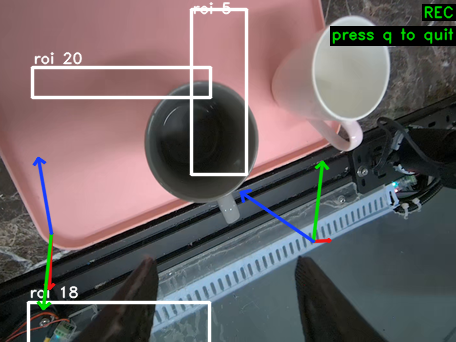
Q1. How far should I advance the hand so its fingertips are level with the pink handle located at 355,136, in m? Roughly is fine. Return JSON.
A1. {"result_m": 0.13}

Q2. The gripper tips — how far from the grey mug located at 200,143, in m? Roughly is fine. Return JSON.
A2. {"result_m": 0.18}

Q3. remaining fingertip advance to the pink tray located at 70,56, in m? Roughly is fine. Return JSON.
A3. {"result_m": 0.18}

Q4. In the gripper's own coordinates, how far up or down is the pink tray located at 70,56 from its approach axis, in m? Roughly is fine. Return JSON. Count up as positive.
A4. {"up_m": 0.07}

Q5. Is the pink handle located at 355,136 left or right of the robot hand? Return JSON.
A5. {"result": "right"}

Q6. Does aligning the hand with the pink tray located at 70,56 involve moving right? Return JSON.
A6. {"result": false}

